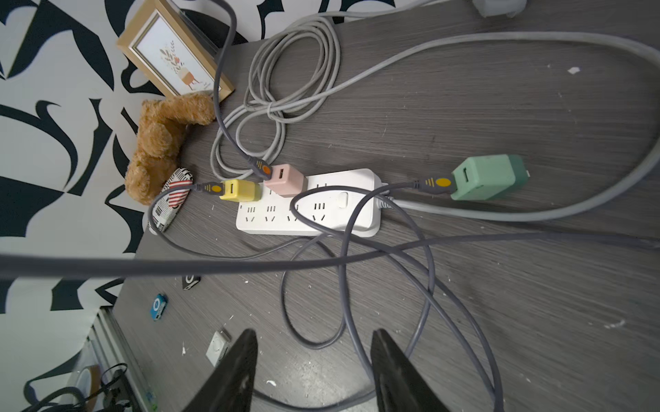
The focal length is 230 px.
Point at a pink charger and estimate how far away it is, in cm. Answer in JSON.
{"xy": [285, 183], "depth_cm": 28.3}
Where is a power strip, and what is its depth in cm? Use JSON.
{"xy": [264, 216], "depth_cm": 34.5}
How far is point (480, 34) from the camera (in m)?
0.268
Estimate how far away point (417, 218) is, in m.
0.261
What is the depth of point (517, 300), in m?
0.200
